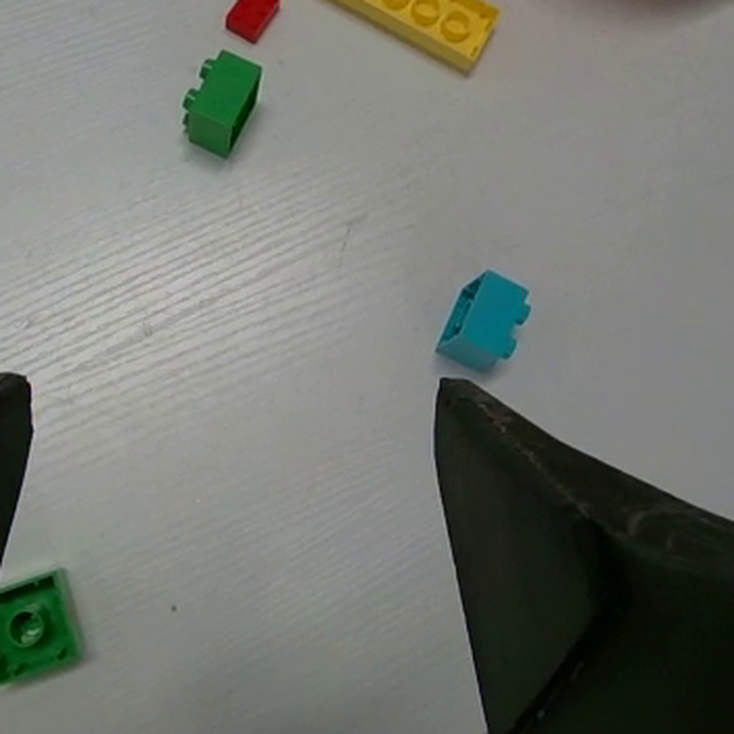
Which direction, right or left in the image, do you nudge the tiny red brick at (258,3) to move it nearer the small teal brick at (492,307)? Right
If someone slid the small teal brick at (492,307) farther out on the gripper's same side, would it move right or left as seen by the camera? Right
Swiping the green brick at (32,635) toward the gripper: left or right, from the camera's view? Right
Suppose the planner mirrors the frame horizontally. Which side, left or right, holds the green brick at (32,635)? Right
